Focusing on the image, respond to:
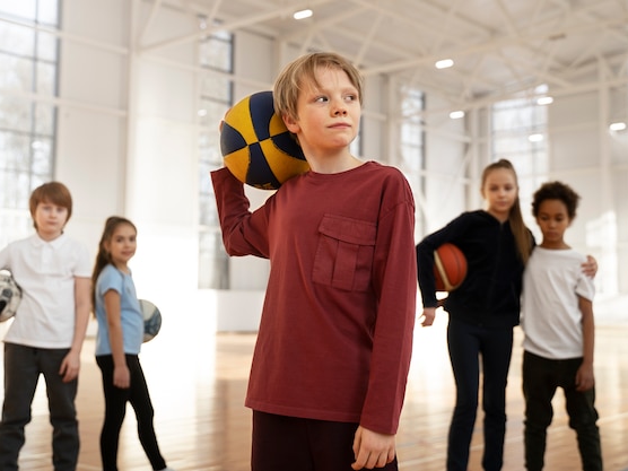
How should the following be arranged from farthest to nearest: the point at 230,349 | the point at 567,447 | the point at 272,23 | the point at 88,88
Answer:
the point at 272,23
the point at 88,88
the point at 230,349
the point at 567,447

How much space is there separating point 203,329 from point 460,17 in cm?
850

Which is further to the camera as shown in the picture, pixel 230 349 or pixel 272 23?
pixel 272 23

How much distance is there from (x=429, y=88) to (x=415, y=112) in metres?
1.12

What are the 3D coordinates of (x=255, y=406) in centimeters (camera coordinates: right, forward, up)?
(-12, 156, -34)

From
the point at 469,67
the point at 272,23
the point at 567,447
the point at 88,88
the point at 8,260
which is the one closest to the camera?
the point at 8,260

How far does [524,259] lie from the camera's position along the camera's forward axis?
340cm

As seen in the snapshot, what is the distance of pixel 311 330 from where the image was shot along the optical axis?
1535 millimetres

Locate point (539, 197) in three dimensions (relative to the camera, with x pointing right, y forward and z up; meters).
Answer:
(1.00, 3.47, 0.17)

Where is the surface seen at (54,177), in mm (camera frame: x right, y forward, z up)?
(-4408, 13116, 979)

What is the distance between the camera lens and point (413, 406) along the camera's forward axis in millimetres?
6119

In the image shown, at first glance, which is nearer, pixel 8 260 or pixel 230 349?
pixel 8 260

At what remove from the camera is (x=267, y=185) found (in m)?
1.84

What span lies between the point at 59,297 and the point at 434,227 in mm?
17590

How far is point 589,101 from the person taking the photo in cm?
2016

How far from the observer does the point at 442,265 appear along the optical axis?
3.28 meters

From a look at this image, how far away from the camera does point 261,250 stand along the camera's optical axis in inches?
72.0

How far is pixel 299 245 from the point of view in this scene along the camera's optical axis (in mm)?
1572

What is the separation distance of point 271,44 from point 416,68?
4.45 m

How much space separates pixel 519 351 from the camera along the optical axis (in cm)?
1199

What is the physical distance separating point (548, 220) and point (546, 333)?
493 mm

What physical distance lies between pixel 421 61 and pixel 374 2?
1405 mm
